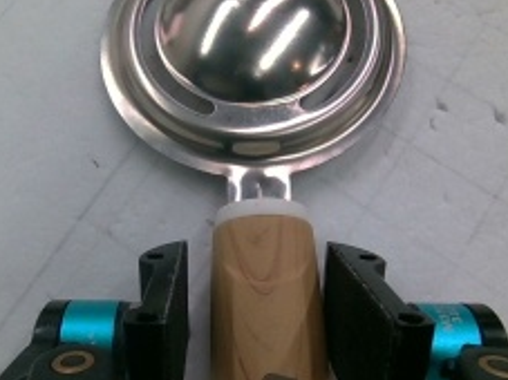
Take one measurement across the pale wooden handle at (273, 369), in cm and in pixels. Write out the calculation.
True size: about 2.0 cm
Edges: (210, 371), (327, 369)
Size in pixels = sqrt((327 - 210)^2 + (371 - 369)^2) = 117 px
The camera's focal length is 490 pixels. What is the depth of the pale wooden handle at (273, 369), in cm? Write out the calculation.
Distance = focal length * true size / size in pixels = 490 * 2.0 / 117 = 8.4 cm
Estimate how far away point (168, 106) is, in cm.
10.4
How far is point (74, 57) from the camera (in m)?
0.123
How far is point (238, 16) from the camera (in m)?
0.105
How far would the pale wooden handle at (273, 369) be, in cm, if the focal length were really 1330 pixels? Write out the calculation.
Distance = focal length * true size / size in pixels = 1330 * 2.0 / 117 = 22.7 cm
